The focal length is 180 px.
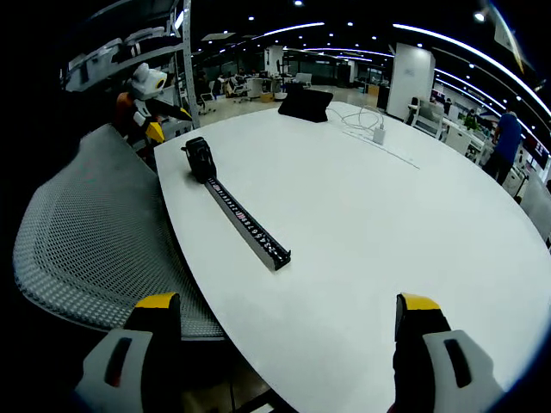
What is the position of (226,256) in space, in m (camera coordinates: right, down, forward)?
(-0.077, 0.062, 0.237)

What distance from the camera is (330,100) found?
2.032 ft

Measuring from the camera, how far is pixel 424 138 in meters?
0.688

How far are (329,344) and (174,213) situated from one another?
32.0 centimetres

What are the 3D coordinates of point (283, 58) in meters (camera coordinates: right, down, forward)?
(0.025, -4.795, 4.213)

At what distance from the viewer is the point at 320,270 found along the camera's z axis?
22.4cm

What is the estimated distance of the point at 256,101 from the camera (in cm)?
424.8

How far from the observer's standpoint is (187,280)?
21.3 centimetres

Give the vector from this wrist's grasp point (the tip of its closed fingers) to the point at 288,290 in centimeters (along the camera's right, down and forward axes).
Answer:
(0.3, 3.2, 8.0)

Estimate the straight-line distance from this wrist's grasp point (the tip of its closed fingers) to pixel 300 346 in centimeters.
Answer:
8.8

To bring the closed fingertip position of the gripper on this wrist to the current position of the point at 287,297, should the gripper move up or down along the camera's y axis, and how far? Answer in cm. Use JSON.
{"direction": "down", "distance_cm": 3.9}

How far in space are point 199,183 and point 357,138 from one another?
0.523 meters

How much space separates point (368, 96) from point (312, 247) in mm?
6225

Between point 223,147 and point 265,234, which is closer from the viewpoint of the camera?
point 265,234

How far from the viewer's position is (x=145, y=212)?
0.820 feet

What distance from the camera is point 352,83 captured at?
4.964 meters

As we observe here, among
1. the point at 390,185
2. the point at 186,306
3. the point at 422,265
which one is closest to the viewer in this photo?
the point at 186,306

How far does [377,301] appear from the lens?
0.614 feet

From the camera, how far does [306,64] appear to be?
14.878 ft

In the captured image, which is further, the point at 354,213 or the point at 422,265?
the point at 354,213

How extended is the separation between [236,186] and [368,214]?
0.253 m

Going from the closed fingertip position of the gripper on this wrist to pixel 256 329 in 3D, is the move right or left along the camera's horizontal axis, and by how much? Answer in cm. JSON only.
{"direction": "left", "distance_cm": 3.3}

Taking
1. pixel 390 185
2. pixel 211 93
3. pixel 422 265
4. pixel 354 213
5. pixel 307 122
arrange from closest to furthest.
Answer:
pixel 422 265, pixel 354 213, pixel 390 185, pixel 307 122, pixel 211 93

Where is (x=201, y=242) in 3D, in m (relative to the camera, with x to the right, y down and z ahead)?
(-0.123, 0.046, 0.253)

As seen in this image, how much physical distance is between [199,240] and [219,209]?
71 mm

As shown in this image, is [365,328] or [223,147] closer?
[365,328]

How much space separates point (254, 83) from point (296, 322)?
17.951 feet
